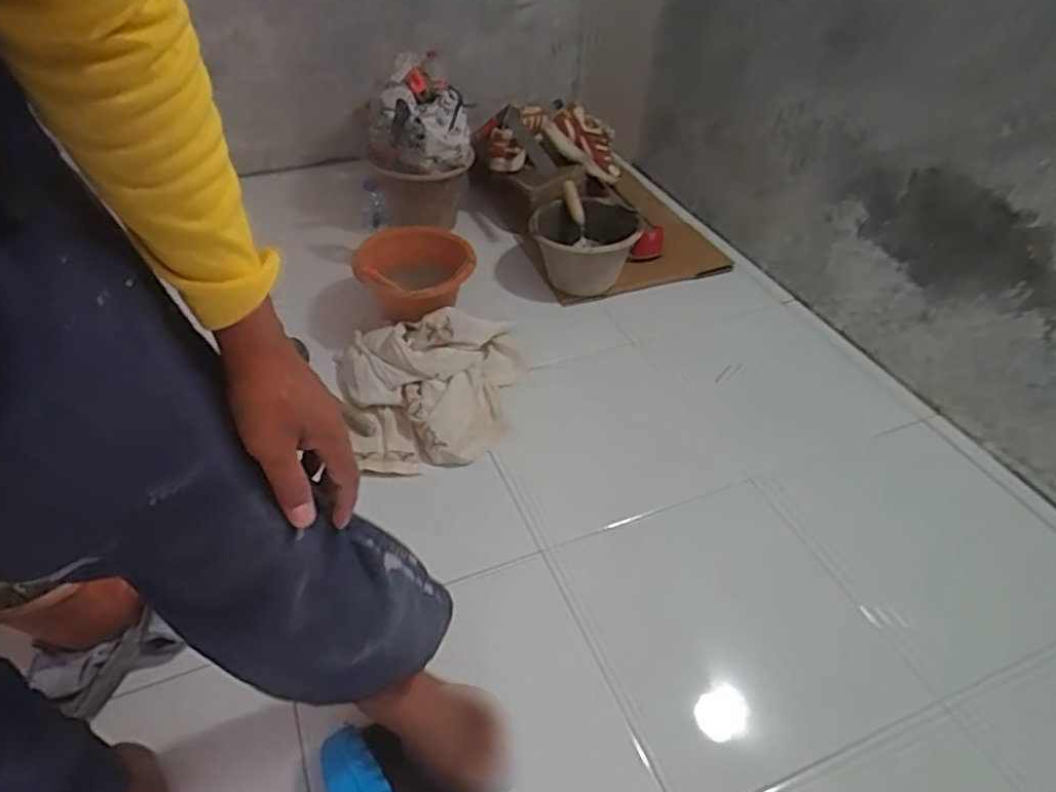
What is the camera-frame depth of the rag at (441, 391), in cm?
129.5
